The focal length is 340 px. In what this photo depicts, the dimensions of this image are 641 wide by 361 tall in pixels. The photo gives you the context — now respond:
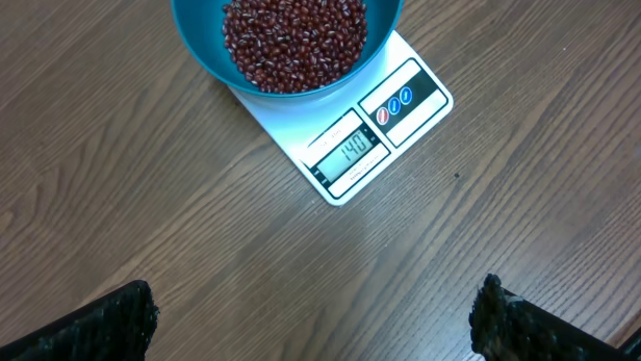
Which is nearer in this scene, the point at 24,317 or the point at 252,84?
the point at 252,84

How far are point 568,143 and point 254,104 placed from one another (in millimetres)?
301

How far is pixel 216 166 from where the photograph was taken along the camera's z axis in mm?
336

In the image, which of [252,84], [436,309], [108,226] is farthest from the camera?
[108,226]

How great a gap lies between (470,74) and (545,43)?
80 mm

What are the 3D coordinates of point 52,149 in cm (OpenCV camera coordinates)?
(-27.8, -3.2, 34.6)

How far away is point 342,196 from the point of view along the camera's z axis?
31.3 centimetres

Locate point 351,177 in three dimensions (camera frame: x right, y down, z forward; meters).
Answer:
(0.028, -0.003, 0.313)

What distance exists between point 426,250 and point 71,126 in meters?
0.38

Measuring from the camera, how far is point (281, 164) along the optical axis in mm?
333

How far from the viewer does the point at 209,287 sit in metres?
0.33

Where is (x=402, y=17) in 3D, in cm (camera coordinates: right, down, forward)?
(8.2, -16.4, 33.9)

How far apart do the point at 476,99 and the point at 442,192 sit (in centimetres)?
9.8

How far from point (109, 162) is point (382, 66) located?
287 mm

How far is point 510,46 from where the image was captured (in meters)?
0.33

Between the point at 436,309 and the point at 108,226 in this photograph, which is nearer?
the point at 436,309

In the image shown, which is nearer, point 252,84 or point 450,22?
point 252,84

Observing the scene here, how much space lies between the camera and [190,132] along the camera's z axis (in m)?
0.34

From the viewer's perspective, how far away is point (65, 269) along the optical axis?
334 millimetres

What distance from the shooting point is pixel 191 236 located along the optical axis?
33.1cm

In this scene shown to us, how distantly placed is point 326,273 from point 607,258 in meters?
0.26

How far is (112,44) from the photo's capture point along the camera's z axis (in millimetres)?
353

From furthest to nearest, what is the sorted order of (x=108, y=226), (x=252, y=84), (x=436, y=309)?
(x=108, y=226)
(x=436, y=309)
(x=252, y=84)
